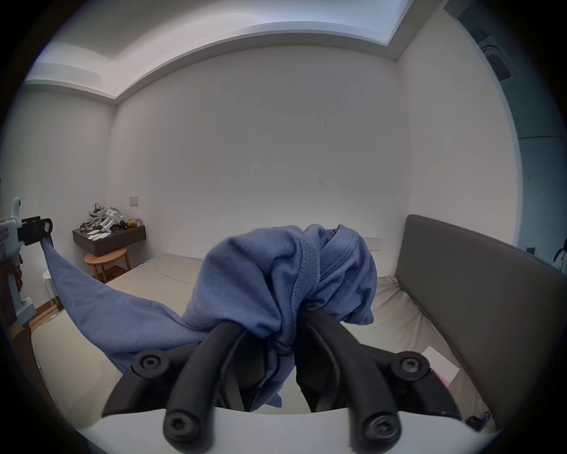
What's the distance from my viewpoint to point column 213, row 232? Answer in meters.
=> 1.201 meters
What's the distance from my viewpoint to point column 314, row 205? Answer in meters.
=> 1.077 meters
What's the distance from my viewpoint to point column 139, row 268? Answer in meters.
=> 0.968 meters
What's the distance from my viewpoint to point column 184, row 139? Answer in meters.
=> 1.078 meters
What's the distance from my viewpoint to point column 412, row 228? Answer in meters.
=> 0.885 meters
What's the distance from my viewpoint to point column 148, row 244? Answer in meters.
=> 1.332 meters
